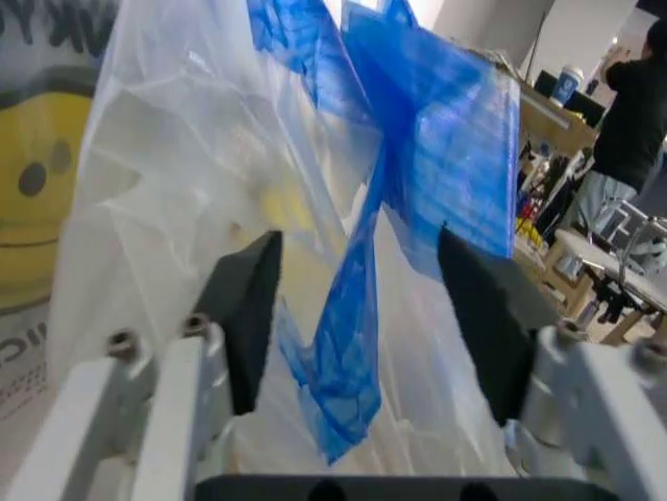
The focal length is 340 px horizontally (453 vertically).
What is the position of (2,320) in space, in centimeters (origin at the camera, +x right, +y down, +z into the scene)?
(-20.1, 3.1, 20.2)

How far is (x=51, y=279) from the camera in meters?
0.213

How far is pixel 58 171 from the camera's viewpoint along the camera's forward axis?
7.57 inches

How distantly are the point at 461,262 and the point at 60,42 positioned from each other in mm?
210

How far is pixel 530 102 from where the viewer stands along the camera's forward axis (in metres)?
1.508

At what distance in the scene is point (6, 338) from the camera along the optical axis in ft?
0.685

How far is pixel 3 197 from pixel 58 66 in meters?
0.059

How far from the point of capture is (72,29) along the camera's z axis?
0.173 metres

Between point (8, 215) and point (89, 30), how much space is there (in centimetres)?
8.6

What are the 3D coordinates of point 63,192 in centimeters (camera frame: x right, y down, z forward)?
(-16.2, -2.7, 19.9)

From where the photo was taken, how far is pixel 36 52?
16.4 cm

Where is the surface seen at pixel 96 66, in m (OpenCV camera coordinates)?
(-0.135, -0.079, 0.190)

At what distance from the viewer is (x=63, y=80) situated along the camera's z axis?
17.8 centimetres

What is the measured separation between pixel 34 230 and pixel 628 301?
2.133m

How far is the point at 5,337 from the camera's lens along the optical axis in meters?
0.208

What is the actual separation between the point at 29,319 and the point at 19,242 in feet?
0.173

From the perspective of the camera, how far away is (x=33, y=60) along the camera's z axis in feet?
0.538

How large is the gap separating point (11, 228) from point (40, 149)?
0.036m
